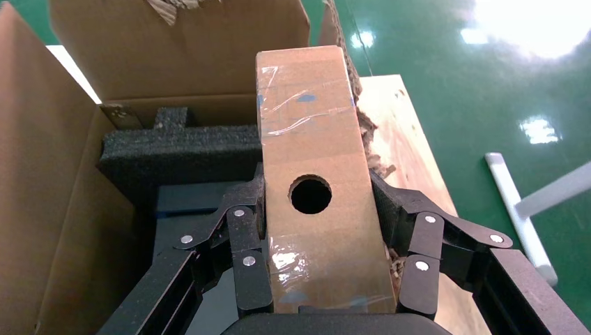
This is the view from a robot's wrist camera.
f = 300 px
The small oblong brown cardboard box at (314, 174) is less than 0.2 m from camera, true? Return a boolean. True
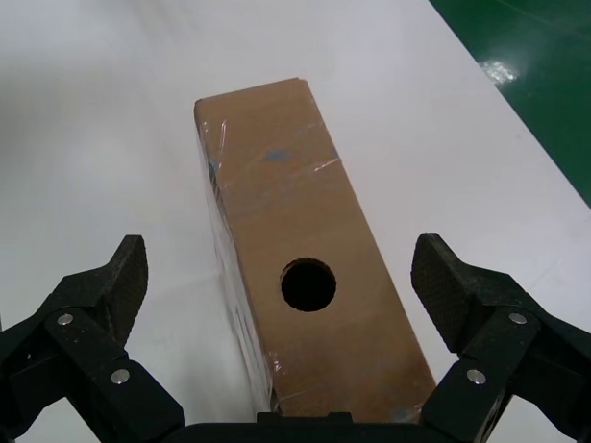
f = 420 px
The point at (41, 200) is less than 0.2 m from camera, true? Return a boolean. False
